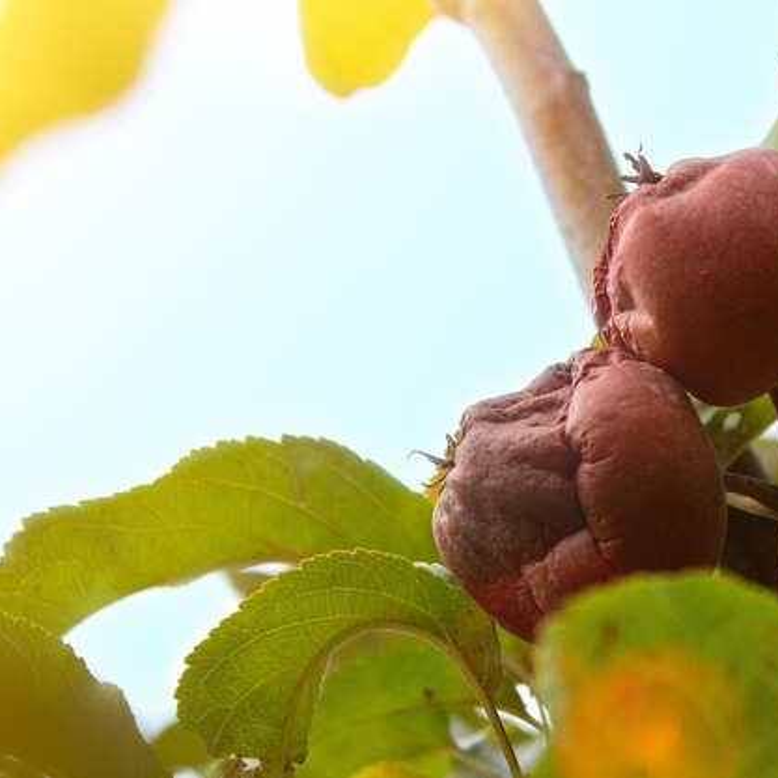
1. Can I get the width of the brown apple @ (579, 487)? Use millimeters.
45
